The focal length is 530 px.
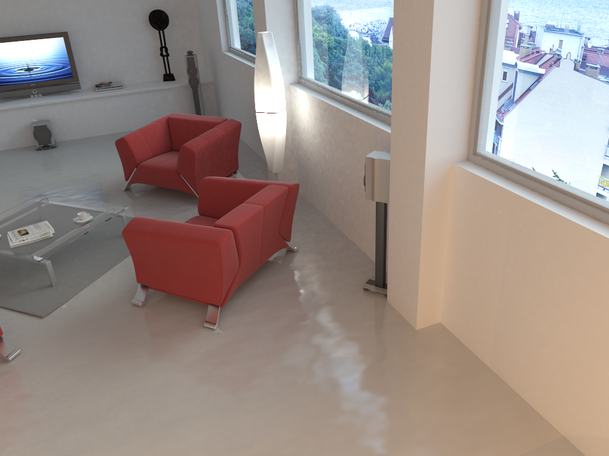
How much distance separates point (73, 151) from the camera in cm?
787

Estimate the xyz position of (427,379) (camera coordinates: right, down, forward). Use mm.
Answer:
(763, 936, 3263)

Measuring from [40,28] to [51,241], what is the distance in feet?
17.0

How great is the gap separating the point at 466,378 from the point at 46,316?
123 inches

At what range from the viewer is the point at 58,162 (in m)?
7.40

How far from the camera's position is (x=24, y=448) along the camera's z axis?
2945mm

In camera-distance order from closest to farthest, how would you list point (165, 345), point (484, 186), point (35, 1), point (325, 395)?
1. point (484, 186)
2. point (325, 395)
3. point (165, 345)
4. point (35, 1)

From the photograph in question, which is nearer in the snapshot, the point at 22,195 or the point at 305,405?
the point at 305,405

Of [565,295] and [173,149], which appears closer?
[565,295]

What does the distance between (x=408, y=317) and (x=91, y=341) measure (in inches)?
89.3

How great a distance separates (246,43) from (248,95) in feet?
2.31

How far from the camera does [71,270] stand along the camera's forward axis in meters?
4.67

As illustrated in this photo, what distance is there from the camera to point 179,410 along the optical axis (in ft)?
10.3

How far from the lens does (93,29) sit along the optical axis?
27.7 feet

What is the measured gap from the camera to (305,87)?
211 inches

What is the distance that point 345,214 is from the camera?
492 centimetres

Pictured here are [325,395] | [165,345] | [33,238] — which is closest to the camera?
[325,395]

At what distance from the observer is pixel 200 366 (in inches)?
137

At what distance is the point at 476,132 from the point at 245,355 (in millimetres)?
2055

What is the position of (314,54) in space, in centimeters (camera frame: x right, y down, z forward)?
(10, -167, 509)

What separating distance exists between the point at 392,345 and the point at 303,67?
3.14m

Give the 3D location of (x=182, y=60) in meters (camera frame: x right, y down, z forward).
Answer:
(-2.11, -2.91, 9.15)

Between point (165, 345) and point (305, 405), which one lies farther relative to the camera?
point (165, 345)
